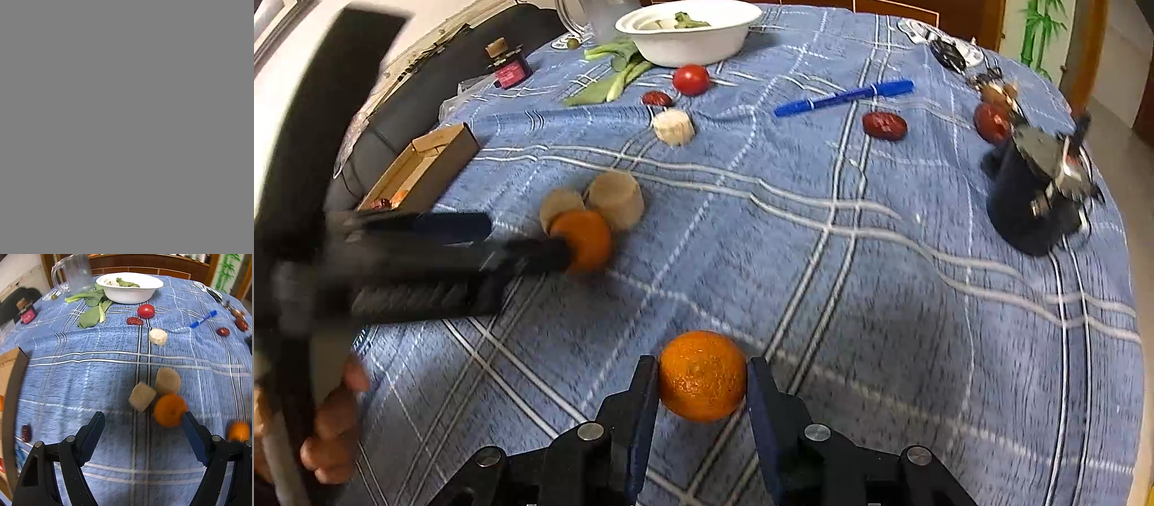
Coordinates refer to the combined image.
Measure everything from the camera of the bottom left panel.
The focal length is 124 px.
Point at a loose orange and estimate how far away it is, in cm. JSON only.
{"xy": [169, 410], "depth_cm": 12.0}
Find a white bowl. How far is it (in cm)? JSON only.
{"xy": [129, 287], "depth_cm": 18.0}
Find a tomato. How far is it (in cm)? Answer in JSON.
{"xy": [146, 310], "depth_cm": 20.1}
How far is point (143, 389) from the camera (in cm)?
13.0
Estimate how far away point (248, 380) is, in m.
0.160
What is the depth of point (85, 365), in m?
0.166
